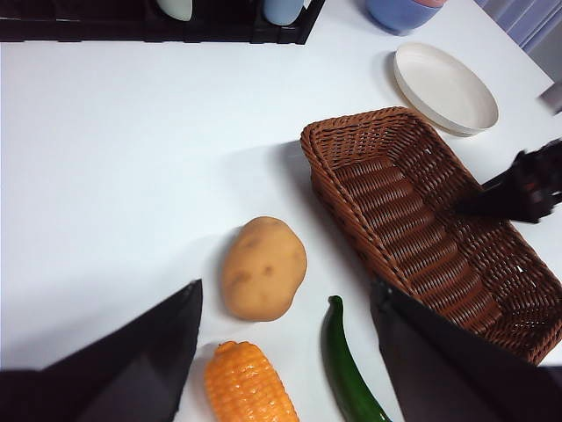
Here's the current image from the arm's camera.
### What is the distance that the fingertips are from the basket near column 389, row 179?
roughly 37.9 cm

